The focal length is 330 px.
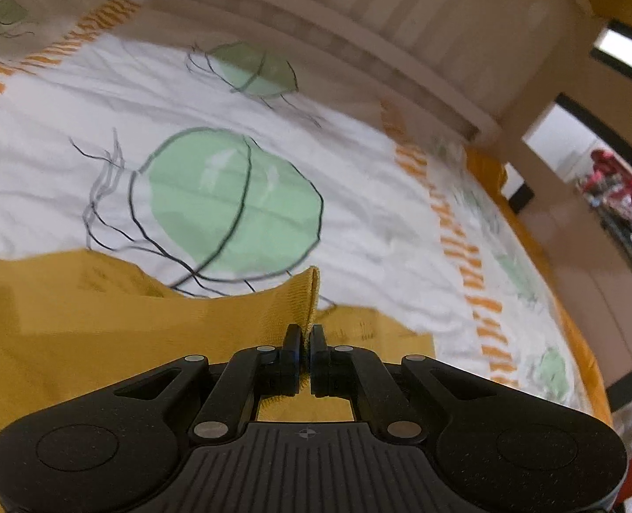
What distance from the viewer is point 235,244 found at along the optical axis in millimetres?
327

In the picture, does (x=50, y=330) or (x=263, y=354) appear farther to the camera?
(x=50, y=330)

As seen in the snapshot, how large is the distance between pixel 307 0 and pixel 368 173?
0.645 meters

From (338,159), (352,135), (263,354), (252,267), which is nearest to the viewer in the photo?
(263,354)

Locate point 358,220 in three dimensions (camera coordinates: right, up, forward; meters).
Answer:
(0.058, 0.049, 0.443)

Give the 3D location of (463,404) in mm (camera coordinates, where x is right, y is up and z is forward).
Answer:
(35, -35, 66)

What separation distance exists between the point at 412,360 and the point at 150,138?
38.7 centimetres

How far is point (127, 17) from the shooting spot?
53.6 centimetres

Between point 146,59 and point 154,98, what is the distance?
185mm

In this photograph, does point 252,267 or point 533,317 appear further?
point 533,317

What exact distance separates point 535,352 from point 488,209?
0.452 m

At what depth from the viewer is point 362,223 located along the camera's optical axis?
0.445m

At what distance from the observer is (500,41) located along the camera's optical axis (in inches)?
33.56

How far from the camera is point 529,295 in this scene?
1.965 feet

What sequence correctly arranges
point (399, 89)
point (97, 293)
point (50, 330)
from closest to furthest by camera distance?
1. point (50, 330)
2. point (97, 293)
3. point (399, 89)

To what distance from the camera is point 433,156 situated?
837 mm

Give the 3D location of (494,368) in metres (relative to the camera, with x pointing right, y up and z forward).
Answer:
(0.254, -0.158, 0.395)

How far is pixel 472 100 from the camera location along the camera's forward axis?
1.023 meters

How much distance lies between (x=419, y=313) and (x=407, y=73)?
34.52 inches

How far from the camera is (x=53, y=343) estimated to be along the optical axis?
0.556 ft

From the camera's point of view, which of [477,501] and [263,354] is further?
[263,354]

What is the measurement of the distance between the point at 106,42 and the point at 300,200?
0.546 metres

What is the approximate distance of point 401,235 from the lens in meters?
0.483
